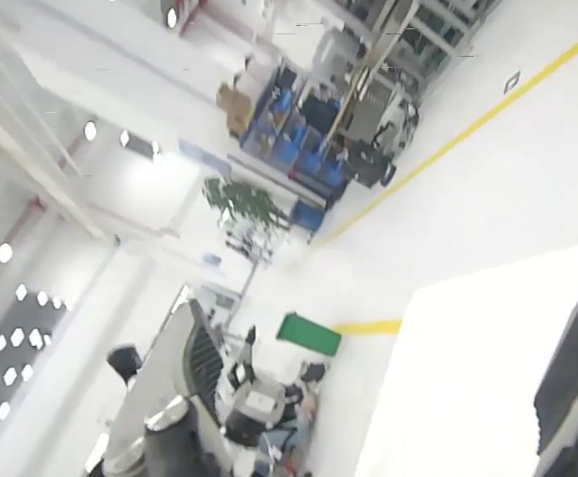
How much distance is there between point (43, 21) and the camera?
5475 mm

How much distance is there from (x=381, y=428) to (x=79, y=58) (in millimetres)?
5987

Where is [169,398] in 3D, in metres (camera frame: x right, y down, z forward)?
(-0.026, 0.037, 0.091)

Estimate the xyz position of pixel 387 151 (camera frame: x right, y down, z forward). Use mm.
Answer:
(1147, -974, 4180)

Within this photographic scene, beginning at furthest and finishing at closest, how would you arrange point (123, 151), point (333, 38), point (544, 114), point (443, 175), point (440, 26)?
point (123, 151)
point (333, 38)
point (440, 26)
point (443, 175)
point (544, 114)

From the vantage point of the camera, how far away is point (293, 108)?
5179mm

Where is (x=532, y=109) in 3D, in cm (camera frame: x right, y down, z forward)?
(136.2, -73.2, 189.5)

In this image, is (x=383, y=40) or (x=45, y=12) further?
(x=45, y=12)

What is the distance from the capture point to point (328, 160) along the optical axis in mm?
5316

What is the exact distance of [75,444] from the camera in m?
6.10

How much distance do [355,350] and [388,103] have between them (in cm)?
291.7

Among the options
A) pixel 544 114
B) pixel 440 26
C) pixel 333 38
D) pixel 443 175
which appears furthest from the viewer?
pixel 333 38

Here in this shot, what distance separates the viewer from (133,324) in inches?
270.39

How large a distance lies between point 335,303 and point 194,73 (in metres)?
3.87

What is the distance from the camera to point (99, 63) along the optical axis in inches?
217.82

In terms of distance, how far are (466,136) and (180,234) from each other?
5620 millimetres

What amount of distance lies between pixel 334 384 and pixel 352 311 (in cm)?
62.5

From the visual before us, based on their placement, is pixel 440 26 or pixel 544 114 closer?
pixel 544 114

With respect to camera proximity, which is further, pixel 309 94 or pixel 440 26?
pixel 309 94

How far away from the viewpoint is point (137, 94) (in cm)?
553.4

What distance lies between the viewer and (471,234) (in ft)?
6.23

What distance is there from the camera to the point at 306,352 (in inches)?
139.17

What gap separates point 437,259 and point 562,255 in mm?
1790
